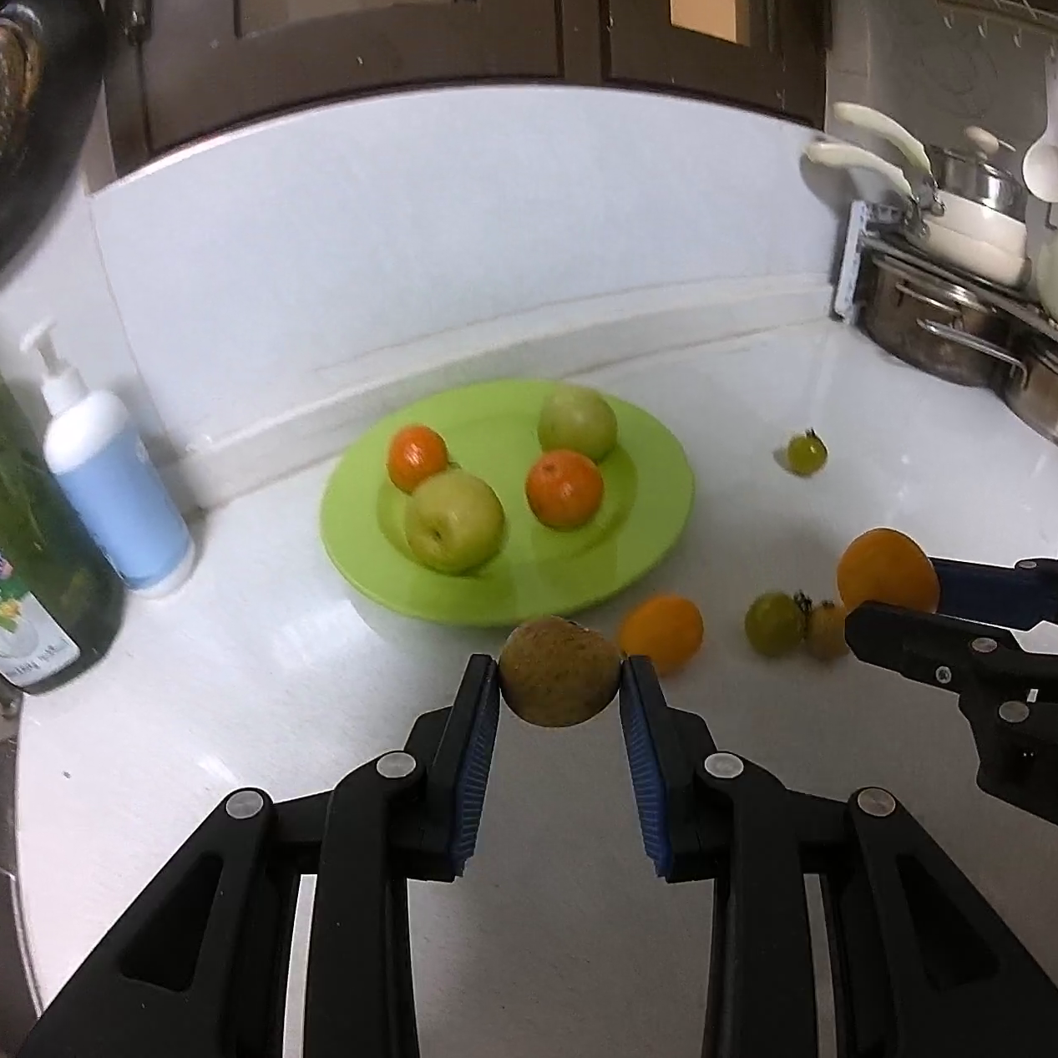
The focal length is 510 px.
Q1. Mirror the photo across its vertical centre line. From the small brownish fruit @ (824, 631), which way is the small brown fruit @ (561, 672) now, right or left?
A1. Right

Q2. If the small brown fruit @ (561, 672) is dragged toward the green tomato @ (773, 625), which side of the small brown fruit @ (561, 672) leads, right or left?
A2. Right

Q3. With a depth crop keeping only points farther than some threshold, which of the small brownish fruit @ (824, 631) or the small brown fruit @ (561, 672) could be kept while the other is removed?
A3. The small brownish fruit

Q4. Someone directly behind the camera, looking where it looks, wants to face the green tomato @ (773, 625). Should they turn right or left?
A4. Right

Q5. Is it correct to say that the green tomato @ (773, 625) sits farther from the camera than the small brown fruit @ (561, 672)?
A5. Yes

